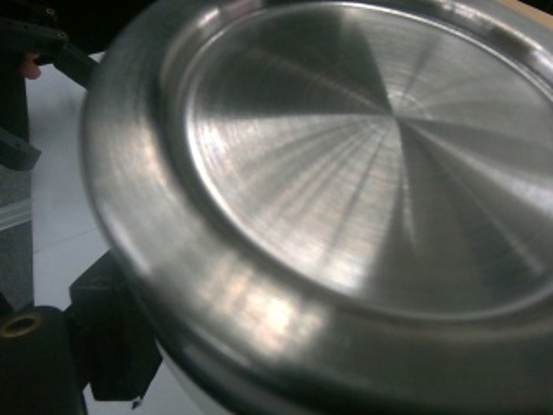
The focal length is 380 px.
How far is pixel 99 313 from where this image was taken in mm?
69

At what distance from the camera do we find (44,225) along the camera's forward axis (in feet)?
0.895

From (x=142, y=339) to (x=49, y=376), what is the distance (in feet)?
0.066

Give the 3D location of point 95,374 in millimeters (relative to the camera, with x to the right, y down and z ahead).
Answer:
(-33, 30, 71)

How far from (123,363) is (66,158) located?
0.957 feet

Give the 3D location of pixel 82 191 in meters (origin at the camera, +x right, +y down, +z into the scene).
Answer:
(-0.144, -0.012, 0.291)

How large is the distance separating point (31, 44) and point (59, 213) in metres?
0.128

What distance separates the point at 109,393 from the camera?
0.071 metres

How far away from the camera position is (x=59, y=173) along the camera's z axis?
0.305m

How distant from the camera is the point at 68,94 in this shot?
37.3 centimetres

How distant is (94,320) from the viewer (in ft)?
0.226

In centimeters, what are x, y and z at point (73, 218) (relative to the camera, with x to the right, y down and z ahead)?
(-14.2, 0.8, 27.5)

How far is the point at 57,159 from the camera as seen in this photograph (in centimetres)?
31.6

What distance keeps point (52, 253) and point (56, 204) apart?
0.044 meters

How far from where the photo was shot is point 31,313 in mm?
66

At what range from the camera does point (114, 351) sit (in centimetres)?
7.0
